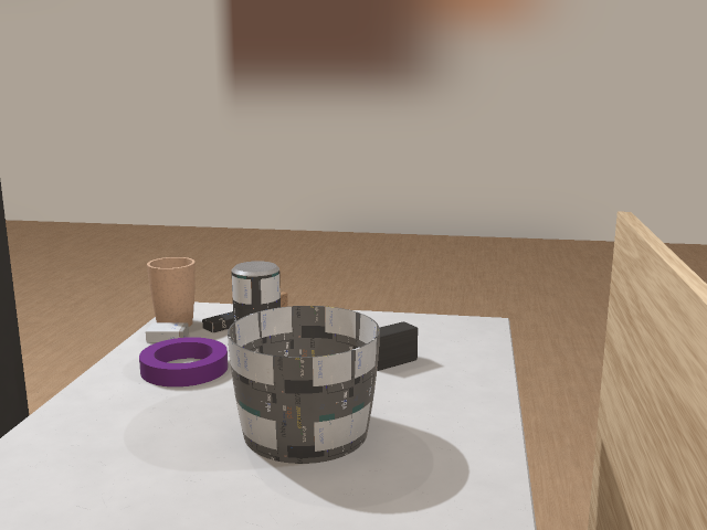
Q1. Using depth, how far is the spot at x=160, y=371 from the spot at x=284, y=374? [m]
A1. 0.28 m

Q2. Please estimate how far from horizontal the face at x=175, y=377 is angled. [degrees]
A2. 90°

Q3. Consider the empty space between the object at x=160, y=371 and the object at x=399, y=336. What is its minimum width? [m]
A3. 0.18 m

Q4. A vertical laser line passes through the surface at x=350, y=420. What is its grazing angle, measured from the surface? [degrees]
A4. 8°

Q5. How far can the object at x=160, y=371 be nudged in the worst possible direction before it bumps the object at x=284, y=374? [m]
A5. 0.12 m

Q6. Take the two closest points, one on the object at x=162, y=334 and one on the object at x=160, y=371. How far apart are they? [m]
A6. 0.04 m

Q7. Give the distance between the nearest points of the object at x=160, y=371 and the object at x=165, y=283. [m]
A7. 0.10 m

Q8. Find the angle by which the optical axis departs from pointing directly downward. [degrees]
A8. 75°

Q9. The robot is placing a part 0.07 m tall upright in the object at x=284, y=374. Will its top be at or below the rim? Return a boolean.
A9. True

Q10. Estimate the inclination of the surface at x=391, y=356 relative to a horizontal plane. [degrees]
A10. 90°

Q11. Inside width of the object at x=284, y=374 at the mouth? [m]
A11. 0.16 m

